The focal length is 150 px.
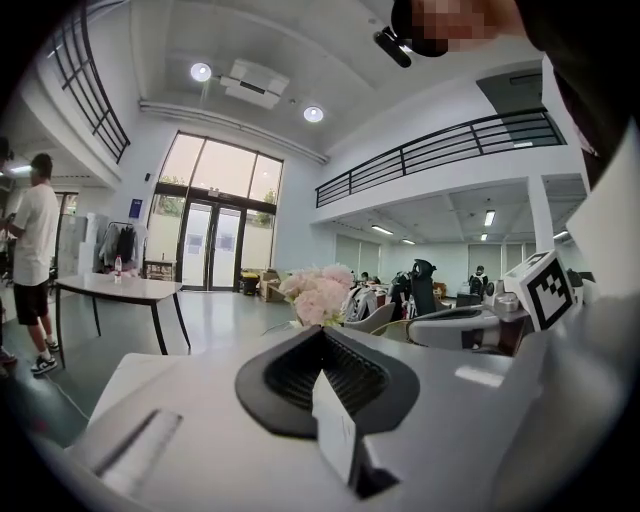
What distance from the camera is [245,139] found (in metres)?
3.72

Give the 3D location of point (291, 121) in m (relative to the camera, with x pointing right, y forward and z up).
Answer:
(-0.921, 4.161, 4.496)

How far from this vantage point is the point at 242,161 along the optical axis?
401.5 cm

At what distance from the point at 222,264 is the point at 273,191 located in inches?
108.18

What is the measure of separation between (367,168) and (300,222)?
259.0 cm

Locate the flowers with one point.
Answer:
(318, 292)

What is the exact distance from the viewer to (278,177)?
470.2cm

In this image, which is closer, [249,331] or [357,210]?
[249,331]

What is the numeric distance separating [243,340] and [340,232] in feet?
16.30

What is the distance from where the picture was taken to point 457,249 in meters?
5.02

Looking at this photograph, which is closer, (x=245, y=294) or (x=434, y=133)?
(x=434, y=133)

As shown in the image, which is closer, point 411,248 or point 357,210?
point 357,210

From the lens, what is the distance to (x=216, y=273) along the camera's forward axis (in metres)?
3.71

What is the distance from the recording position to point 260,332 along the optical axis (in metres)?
1.96

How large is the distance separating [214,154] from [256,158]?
1.32 m

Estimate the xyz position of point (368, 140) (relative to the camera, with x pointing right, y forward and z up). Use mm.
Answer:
(1375, 3492, 3103)

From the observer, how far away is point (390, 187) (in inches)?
110.75

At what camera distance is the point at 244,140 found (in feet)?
12.20
